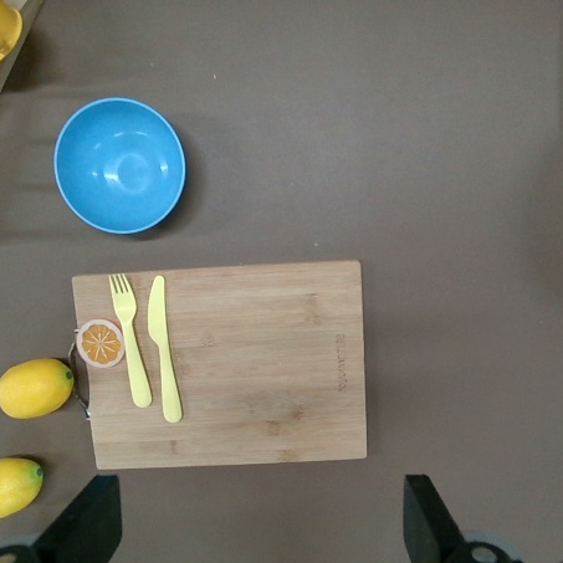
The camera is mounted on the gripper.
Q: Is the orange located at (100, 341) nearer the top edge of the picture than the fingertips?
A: Yes.
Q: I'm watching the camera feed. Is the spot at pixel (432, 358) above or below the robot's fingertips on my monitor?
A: Above.
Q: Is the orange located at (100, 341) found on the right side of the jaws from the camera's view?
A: No.
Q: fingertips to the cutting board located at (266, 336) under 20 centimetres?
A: No.
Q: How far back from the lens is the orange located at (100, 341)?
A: Approx. 55.7 centimetres.
